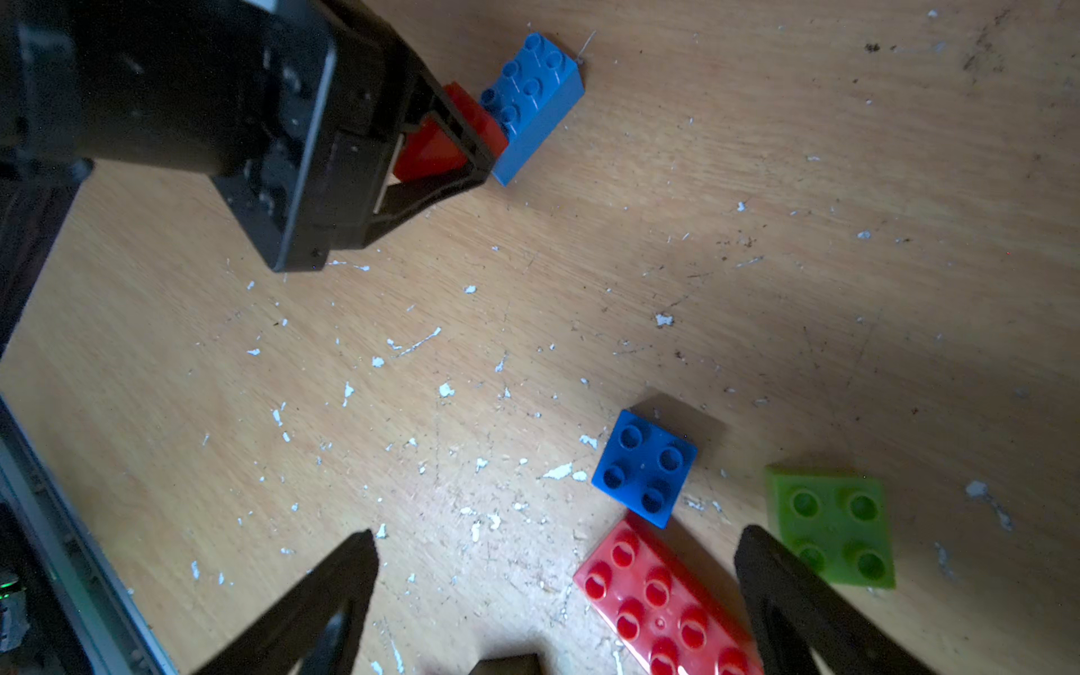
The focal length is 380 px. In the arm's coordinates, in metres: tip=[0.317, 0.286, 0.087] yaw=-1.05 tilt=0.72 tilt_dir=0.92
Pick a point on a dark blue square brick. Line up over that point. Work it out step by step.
Dark blue square brick: at (643, 466)
Spot straight below the gripper: (603, 490)
Gap right in the picture ≈ 0.019 m
Gap up in the picture ≈ 0.013 m
Picture right, in the arm's axes = (cos(yaw), sin(yaw)) = (cos(-1.05), sin(-1.05)) = (0.498, -0.867)
Picture up, in the arm's axes = (-sin(yaw), cos(yaw)) = (0.867, 0.498)
Move = gap right · picture right + gap up · picture up = 0.019 · (0.498, -0.867) + 0.013 · (0.867, 0.498) = (0.021, -0.010) m
Goal = tip + move = (0.317, 0.286) + (0.021, -0.010) = (0.338, 0.276) m
Length of the move = √(0.021² + (-0.010)²) = 0.023 m
Lined up before moving (within 0.02 m)? 0.023 ≥ 0.02, so no
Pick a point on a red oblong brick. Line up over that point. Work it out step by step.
Red oblong brick: at (667, 602)
Spot straight below the gripper: (603, 490)
Gap right in the picture ≈ 0.026 m
Gap up in the picture ≈ -0.030 m
Picture right, in the arm's axes = (cos(yaw), sin(yaw)) = (cos(-1.05), sin(-1.05)) = (0.498, -0.867)
Picture up, in the arm's axes = (-sin(yaw), cos(yaw)) = (0.867, 0.498)
Move = gap right · picture right + gap up · picture up = 0.026 · (0.498, -0.867) + (-0.030) · (0.867, 0.498) = (-0.013, -0.037) m
Goal = tip + move = (0.317, 0.286) + (-0.013, -0.037) = (0.304, 0.249) m
Length of the move = √((-0.013)² + (-0.037)²) = 0.039 m
Lined up before moving (within 0.02 m)? 0.039 ≥ 0.02, so no
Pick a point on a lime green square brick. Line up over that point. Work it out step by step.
Lime green square brick: at (831, 525)
Spot straight below the gripper: (603, 490)
Gap right in the picture ≈ 0.080 m
Gap up in the picture ≈ -0.002 m
Picture right, in the arm's axes = (cos(yaw), sin(yaw)) = (cos(-1.05), sin(-1.05)) = (0.498, -0.867)
Picture up, in the arm's axes = (-sin(yaw), cos(yaw)) = (0.867, 0.498)
Move = gap right · picture right + gap up · picture up = 0.080 · (0.498, -0.867) + (-0.002) · (0.867, 0.498) = (0.038, -0.070) m
Goal = tip + move = (0.317, 0.286) + (0.038, -0.070) = (0.355, 0.216) m
Length of the move = √(0.038² + (-0.070)²) = 0.080 m
Lined up before moving (within 0.02 m)? 0.080 ≥ 0.02, so no
